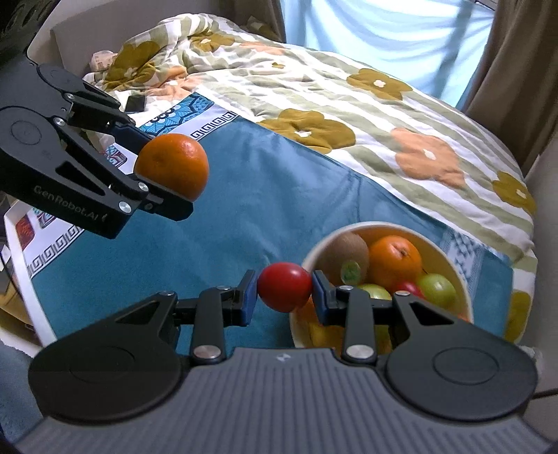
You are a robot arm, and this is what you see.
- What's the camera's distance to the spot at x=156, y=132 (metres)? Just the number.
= 0.399
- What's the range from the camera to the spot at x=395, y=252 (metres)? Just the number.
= 0.232
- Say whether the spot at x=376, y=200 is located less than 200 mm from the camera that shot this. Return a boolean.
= False
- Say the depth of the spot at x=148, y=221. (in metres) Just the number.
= 0.294
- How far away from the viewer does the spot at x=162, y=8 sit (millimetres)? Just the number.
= 992
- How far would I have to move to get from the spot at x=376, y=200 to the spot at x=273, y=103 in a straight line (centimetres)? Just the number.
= 63.0
